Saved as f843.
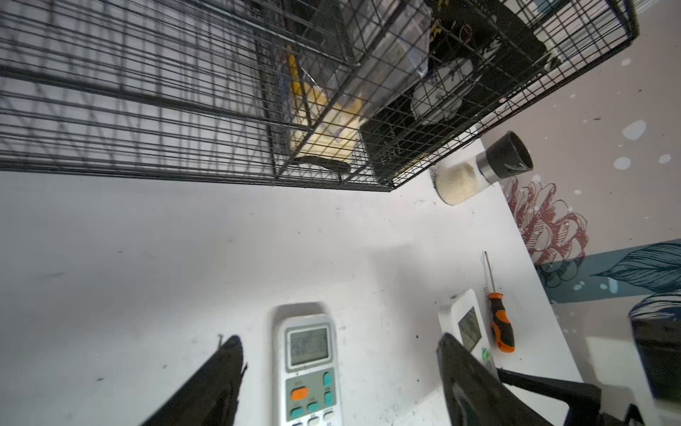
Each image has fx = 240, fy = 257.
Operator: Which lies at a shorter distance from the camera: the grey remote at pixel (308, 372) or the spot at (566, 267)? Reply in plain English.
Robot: Of the two, the grey remote at pixel (308, 372) and the spot at (566, 267), the one nearest the camera is the grey remote at pixel (308, 372).
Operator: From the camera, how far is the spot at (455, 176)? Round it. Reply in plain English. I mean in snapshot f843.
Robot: Relative to the camera, the spot at (455, 176) sits at a depth of 40 centimetres.
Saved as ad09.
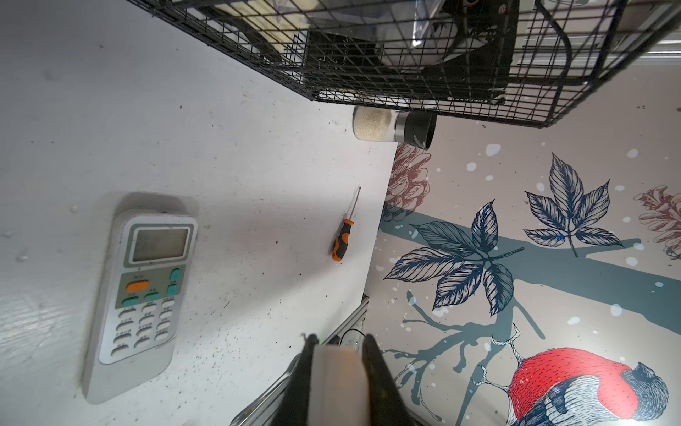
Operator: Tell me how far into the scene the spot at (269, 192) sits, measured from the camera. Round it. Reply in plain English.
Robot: Along the camera's viewing axis, the spot at (269, 192) is 29 centimetres out.
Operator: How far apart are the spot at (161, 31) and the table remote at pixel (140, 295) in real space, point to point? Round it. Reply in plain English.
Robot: The 3D distance between the spot at (161, 31) and the table remote at pixel (140, 295) comes to 18 centimetres.
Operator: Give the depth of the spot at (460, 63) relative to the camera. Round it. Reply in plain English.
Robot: The spot at (460, 63) has a depth from the camera of 21 centimetres.
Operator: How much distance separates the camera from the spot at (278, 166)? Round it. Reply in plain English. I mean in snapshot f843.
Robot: The spot at (278, 166) sits 26 centimetres from the camera.
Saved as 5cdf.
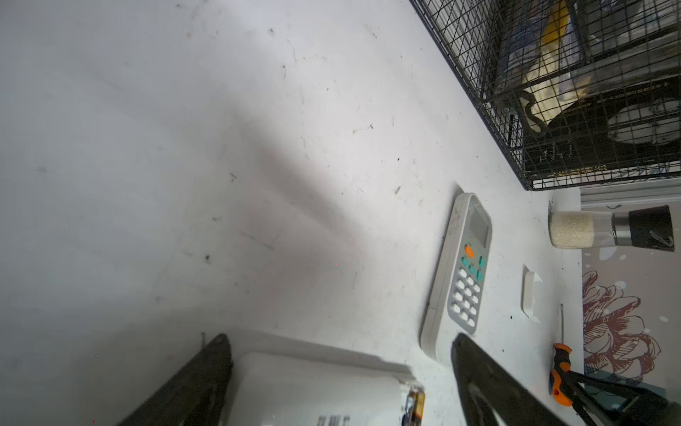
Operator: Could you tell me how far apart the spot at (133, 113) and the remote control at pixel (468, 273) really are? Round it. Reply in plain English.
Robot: The real-world distance between the spot at (133, 113) and the remote control at pixel (468, 273) is approximately 22 centimetres.
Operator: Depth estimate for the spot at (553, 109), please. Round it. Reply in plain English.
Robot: The spot at (553, 109) lies at roughly 26 centimetres from the camera.
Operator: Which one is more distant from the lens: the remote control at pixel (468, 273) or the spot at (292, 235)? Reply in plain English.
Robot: Comparing the remote control at pixel (468, 273) with the spot at (292, 235), the object at greater depth is the remote control at pixel (468, 273).
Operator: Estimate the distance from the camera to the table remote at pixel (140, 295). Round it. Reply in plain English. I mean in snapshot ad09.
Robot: From the look of it, the table remote at pixel (140, 295) is 18 centimetres from the camera.
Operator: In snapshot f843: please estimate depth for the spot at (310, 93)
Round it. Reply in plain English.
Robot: The z-distance from the camera to the spot at (310, 93) is 21 centimetres.
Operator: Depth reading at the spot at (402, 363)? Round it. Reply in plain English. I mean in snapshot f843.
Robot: Relative to the camera, the spot at (402, 363) sits at a depth of 26 centimetres.
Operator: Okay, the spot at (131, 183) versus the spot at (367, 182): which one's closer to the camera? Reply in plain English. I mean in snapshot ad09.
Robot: Of the spot at (367, 182) and the spot at (131, 183), the one nearer the lens is the spot at (131, 183).
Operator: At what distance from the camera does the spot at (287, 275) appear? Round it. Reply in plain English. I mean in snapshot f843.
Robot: From where the picture was taken, the spot at (287, 275) is about 23 centimetres away.
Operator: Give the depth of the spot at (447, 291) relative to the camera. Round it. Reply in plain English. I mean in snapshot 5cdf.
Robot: The distance between the lens and the spot at (447, 291) is 17 centimetres.
